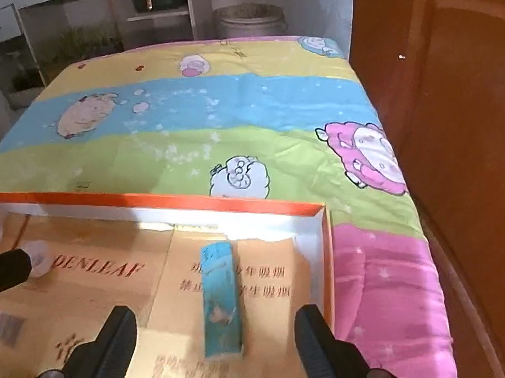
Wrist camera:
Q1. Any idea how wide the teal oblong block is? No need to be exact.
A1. 2 cm

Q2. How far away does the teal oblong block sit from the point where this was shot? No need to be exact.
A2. 20 cm

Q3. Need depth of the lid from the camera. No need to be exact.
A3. 25 cm

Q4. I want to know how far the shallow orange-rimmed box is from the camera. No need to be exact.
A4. 24 cm

